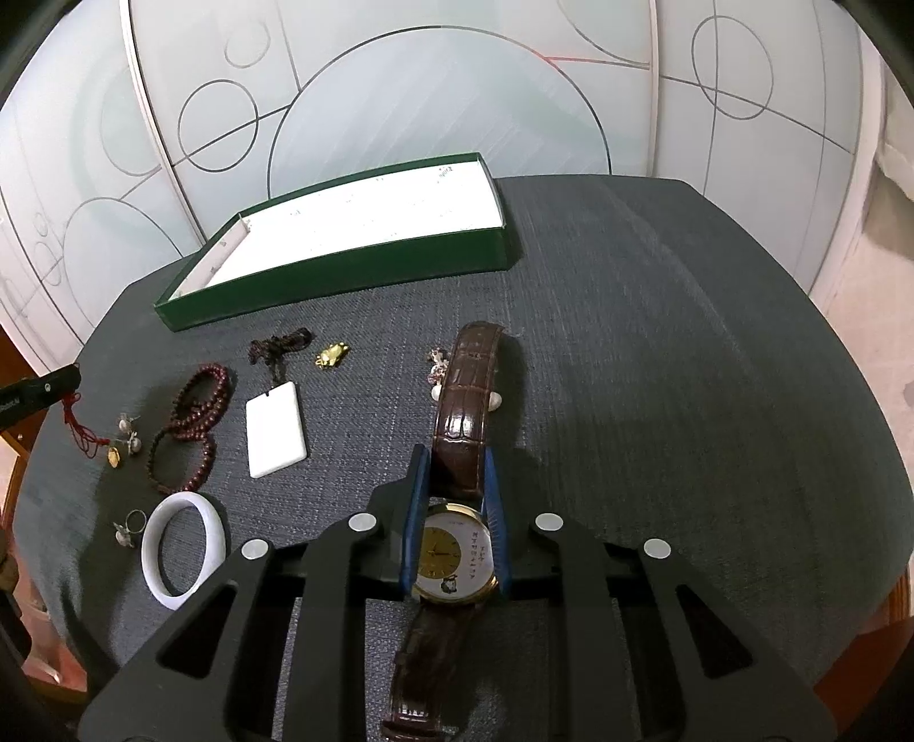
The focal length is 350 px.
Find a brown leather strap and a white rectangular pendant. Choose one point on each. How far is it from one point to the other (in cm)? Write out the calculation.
Brown leather strap: at (458, 436), depth ≈ 12.1 cm
White rectangular pendant: at (274, 421), depth ≈ 17.5 cm
Gap across the image ≈ 10.2 cm
Depth gap = 17.5 - 12.1 = 5.4 cm
Distance = √(gap across the image² + depth gap²) = √(10.2² + 5.4²) = 11.5 cm
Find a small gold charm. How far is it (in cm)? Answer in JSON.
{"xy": [331, 357], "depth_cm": 20.3}
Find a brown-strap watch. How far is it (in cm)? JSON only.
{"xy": [455, 580], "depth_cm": 10.4}
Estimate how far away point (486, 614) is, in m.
0.108
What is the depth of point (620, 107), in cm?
33.8
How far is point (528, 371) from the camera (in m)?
0.181
